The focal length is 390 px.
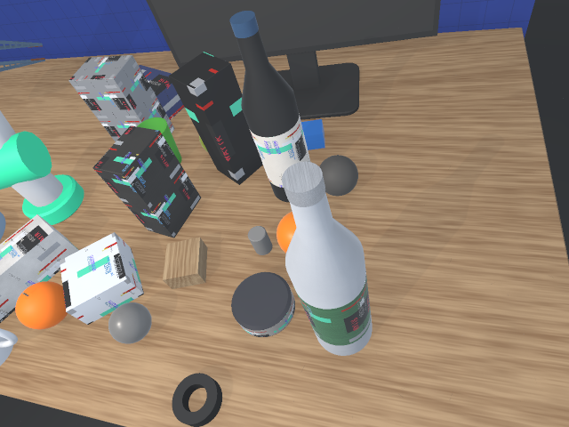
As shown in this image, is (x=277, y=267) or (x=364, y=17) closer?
(x=277, y=267)

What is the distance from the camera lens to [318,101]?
793 millimetres

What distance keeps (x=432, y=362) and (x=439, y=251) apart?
0.158 m

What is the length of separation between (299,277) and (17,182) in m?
0.596

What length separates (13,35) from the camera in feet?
3.847

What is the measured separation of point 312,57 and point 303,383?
59.6 centimetres

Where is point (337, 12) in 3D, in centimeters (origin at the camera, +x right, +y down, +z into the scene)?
(9.5, -35.4, 68.2)

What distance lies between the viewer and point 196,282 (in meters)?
0.601

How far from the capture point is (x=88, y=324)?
0.605 m

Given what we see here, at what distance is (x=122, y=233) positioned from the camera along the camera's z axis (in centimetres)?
70.7

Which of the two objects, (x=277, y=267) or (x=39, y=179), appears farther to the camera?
(x=39, y=179)

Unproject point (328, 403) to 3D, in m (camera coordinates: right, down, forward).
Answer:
(0.054, 0.228, 0.463)

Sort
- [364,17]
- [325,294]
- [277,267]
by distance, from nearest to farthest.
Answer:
[325,294] < [277,267] < [364,17]

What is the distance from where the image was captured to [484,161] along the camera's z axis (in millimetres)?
624

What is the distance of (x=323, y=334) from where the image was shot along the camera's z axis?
17.47 inches

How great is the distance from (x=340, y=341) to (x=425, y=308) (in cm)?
13.5

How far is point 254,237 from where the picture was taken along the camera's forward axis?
0.581 metres

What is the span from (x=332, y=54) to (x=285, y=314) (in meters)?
0.647

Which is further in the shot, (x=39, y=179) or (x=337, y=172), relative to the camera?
(x=39, y=179)

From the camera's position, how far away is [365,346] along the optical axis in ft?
1.616

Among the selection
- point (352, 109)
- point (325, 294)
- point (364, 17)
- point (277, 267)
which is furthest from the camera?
point (352, 109)

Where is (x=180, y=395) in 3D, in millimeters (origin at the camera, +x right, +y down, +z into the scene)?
(-129, 228, 490)

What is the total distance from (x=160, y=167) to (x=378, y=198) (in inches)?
13.72
